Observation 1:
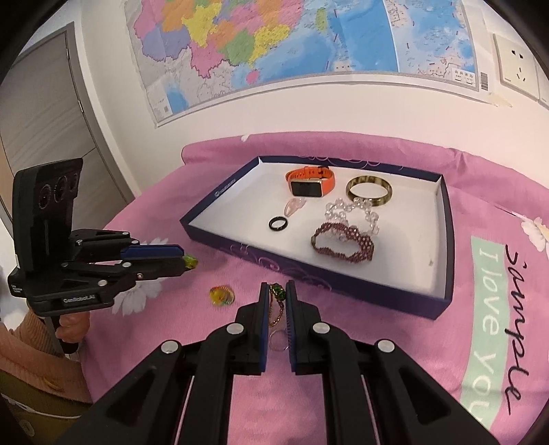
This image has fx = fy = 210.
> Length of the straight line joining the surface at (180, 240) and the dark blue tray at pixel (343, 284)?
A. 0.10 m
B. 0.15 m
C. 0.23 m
C. 0.23 m
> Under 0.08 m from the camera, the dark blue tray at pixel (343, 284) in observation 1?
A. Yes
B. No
B. No
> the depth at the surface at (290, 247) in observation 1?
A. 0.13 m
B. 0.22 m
B. 0.22 m
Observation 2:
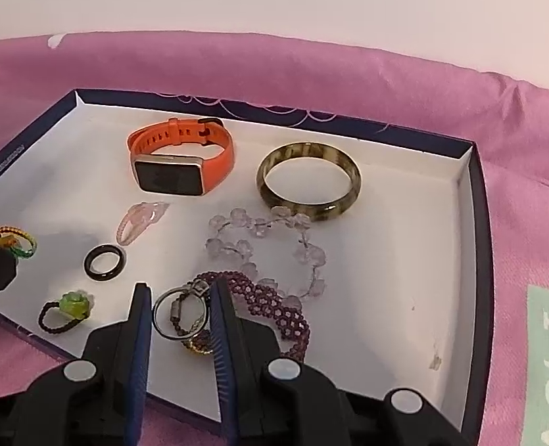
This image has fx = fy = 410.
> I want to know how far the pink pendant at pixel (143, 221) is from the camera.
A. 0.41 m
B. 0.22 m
B. 0.22 m
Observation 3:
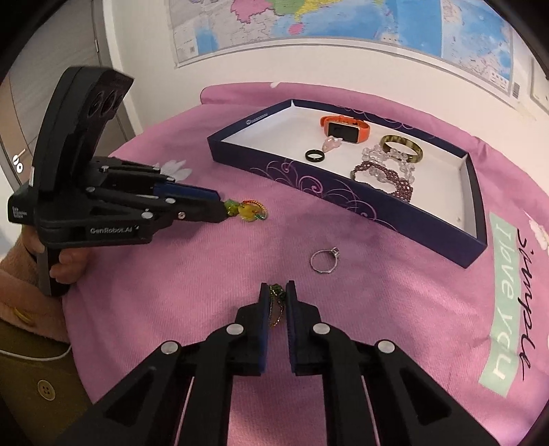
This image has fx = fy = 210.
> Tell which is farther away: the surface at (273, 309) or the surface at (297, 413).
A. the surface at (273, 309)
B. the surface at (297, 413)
A. the surface at (273, 309)
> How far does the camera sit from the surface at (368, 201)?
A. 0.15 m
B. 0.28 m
A. 0.15 m
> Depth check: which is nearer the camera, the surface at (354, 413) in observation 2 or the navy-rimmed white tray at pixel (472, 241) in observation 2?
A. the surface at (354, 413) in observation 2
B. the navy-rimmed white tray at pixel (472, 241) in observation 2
A. the surface at (354, 413) in observation 2
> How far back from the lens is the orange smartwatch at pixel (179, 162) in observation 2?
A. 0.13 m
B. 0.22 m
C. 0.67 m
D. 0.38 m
B. 0.22 m
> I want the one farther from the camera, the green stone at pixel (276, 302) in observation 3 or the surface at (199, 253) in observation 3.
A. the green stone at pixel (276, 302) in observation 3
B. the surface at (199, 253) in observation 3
B. the surface at (199, 253) in observation 3
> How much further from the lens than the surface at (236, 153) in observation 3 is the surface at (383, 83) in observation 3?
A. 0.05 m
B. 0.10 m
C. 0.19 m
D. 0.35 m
A. 0.05 m
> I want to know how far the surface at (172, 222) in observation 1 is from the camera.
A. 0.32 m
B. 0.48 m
A. 0.32 m
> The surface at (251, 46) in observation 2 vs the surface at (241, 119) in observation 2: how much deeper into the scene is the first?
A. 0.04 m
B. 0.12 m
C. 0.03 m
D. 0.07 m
A. 0.04 m
